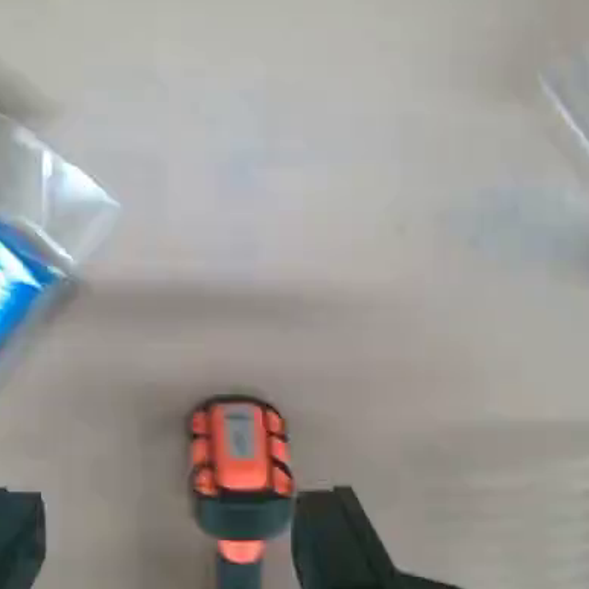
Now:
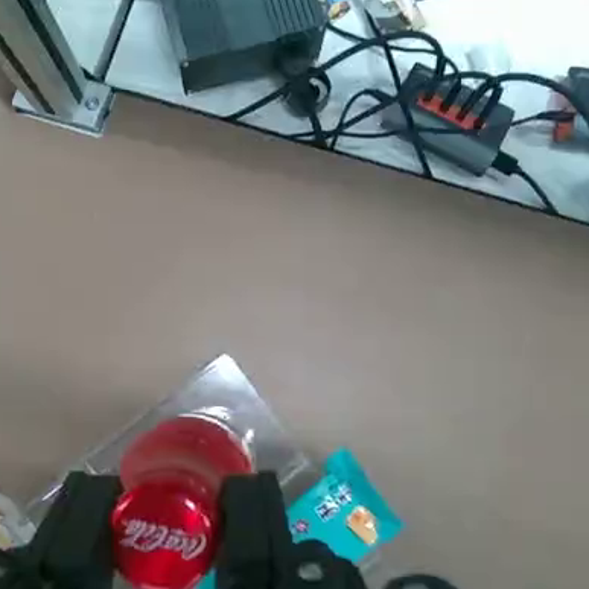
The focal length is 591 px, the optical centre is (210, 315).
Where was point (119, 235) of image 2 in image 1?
out of view
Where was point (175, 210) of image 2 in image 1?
out of view
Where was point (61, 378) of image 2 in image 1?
out of view
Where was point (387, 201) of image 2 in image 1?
out of view
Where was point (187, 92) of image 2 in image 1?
out of view
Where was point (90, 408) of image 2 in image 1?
out of view
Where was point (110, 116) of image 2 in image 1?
out of view
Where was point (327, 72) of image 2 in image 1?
out of view
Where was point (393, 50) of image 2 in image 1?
out of view
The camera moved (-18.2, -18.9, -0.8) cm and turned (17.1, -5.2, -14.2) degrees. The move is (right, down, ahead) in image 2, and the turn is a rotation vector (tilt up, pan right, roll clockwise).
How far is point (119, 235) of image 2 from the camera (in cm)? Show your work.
In image 1: out of view, so can't triangulate
Depth ≈ 49.8 cm
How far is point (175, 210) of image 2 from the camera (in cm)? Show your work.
In image 1: out of view, so can't triangulate
Depth ≈ 49.7 cm
